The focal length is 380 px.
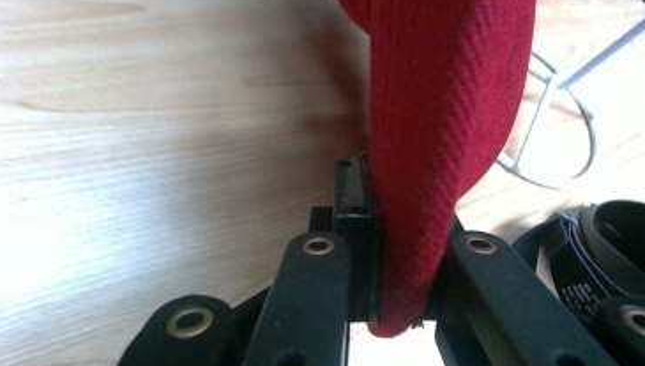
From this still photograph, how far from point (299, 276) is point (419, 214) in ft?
0.084

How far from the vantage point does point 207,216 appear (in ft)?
0.518

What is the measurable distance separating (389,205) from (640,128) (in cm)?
34.5

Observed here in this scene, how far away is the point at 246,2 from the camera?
0.218m

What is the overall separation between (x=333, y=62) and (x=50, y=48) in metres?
0.134

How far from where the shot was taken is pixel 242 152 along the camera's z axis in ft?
0.576

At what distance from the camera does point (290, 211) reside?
0.171 metres

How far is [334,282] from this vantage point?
0.212ft

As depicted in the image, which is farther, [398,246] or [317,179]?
[317,179]

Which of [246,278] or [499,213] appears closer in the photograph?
[246,278]

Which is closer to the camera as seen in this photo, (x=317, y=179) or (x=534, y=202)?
(x=317, y=179)

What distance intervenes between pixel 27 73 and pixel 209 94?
0.070m

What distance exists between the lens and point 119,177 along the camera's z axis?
0.503ft

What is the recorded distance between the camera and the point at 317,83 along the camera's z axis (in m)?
0.209

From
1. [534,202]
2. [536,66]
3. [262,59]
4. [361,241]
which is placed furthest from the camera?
[536,66]

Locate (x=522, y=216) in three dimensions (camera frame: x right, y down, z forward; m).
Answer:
(0.115, 0.019, 0.216)

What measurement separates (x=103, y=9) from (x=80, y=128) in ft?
0.220

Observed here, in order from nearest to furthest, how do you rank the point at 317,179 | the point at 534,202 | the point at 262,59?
the point at 317,179 → the point at 262,59 → the point at 534,202

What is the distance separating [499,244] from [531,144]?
0.600 ft

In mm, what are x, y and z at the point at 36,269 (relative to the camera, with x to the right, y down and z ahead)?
(-95, 29, 132)

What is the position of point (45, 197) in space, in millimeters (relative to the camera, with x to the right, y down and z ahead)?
(-99, 5, 142)

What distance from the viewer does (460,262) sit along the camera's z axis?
0.229ft

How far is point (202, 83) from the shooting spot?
184mm
